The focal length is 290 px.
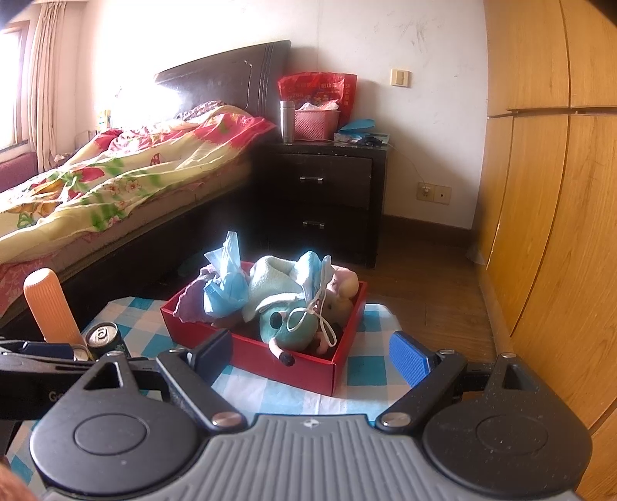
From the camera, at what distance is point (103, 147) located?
3.945 ft

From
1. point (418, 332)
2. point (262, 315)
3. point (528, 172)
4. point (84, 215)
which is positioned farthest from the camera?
point (418, 332)

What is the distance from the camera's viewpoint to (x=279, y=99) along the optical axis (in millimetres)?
1181

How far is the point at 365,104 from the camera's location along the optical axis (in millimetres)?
1203

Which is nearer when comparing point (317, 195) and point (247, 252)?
point (317, 195)

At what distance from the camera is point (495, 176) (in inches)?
35.87

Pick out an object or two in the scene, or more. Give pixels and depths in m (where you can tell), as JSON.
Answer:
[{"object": "blue-checked cloth", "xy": [269, 397], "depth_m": 0.347}, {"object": "teal plush toy", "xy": [292, 328], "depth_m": 0.334}, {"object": "pale green towel", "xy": [269, 278], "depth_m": 0.366}, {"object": "orange ribbed bottle", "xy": [52, 308]}, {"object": "red box", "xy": [269, 362]}, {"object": "purple cloth", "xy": [191, 304], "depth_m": 0.362}]

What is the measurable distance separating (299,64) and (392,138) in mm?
615

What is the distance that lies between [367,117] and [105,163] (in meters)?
1.147

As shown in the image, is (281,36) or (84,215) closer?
(84,215)

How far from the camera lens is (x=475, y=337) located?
0.794m

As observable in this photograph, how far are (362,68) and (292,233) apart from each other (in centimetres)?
87.5

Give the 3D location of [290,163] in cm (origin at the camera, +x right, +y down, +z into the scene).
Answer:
(-8.1, -40.8, 106.7)

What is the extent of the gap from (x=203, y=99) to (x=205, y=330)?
148.2cm

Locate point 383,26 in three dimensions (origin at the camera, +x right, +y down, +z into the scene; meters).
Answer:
(0.349, -1.162, 0.980)

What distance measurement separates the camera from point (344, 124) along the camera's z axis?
1224 millimetres

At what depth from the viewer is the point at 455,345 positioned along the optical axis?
771mm

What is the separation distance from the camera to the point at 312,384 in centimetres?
34.6
